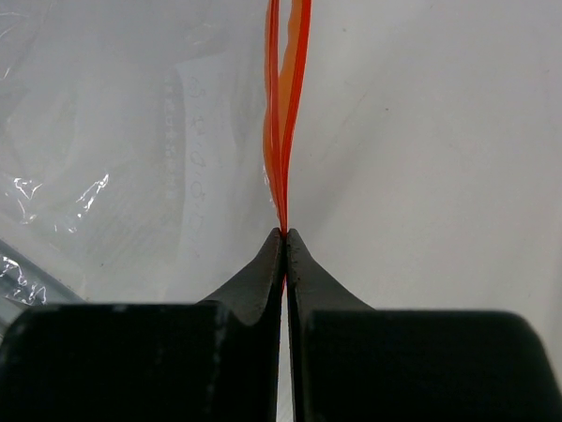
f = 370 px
**Can you estimate how far the surface at (509,151) is from the surface at (169,56)? [meters] Number only.**
0.289

**Say the depth of the surface at (531,130). [meters] Number only.**
0.308

**I'm wondering how far the surface at (531,130) is from the surface at (216,45). [meters] Number only.**
0.274

**How far are the surface at (499,97) and the surface at (475,25) from each other? [meters] Number only.**
0.069

**Estimate the distance from the camera to the surface at (509,151). [meters] Number only.**
0.303

**Find the distance between the surface at (499,97) and the camera. [meters] Number only.**
0.309

**Is the gap between the camera and the surface at (445,29) smaller than 0.6 m? (Y/N)**
Y

**Is distance camera to the surface at (169,56) smaller than 0.6 m? (Y/N)**
Y

